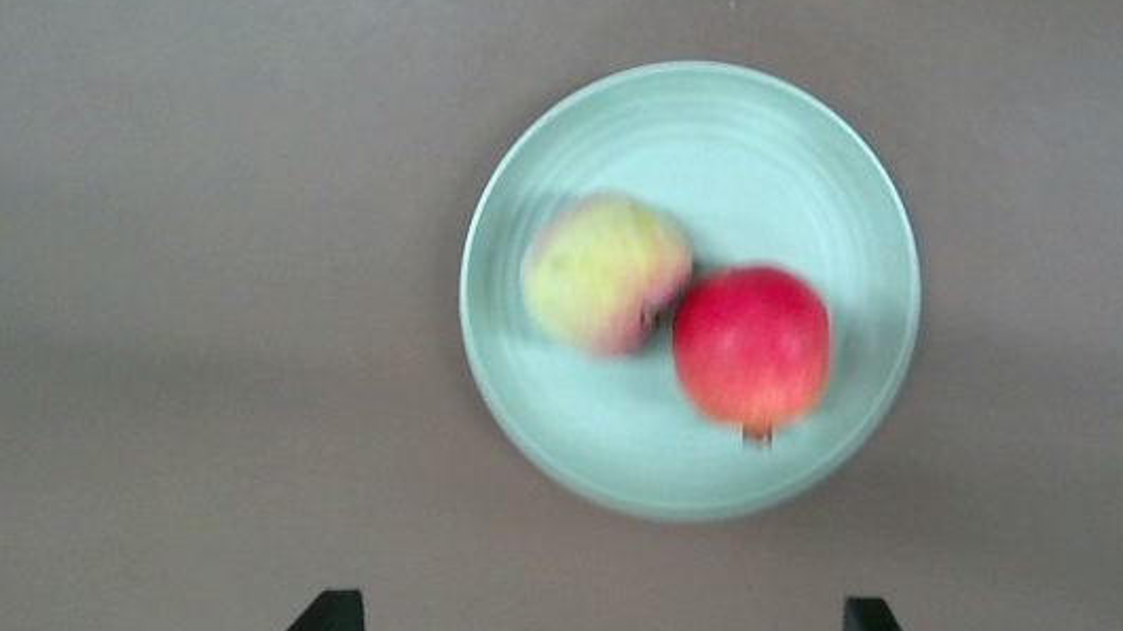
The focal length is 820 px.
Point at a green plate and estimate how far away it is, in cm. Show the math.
Pixel: (766, 176)
Opposite edges: (690, 62), (690, 519)
Size in pixels = 519 - 62 = 457 px
Real size ~ 23.4 cm
Depth = focal length * real size / size in pixels = 820 * 23.4 / 457 = 42.0 cm
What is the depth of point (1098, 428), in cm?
44.7
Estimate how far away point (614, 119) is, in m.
0.399
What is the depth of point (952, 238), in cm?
42.7
